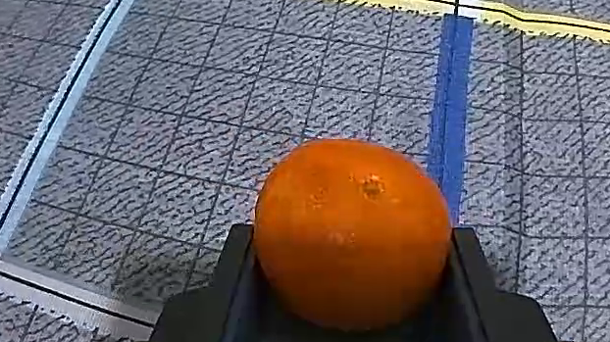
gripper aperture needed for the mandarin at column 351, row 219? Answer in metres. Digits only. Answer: 0.035
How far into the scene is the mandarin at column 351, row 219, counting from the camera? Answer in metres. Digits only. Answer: 0.100
